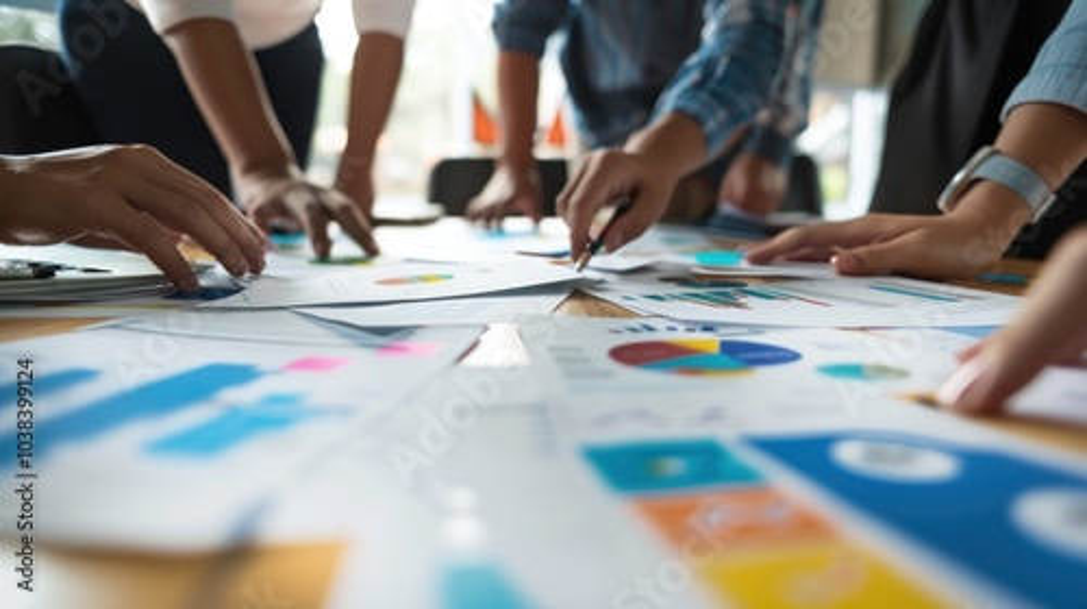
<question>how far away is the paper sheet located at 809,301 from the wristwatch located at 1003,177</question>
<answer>217 mm</answer>
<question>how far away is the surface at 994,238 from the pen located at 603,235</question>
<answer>267 mm</answer>
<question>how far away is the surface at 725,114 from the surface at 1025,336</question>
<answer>580 mm</answer>
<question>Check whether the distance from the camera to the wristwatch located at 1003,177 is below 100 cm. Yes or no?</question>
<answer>yes</answer>
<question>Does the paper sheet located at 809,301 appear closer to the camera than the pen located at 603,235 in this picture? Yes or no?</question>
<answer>yes</answer>
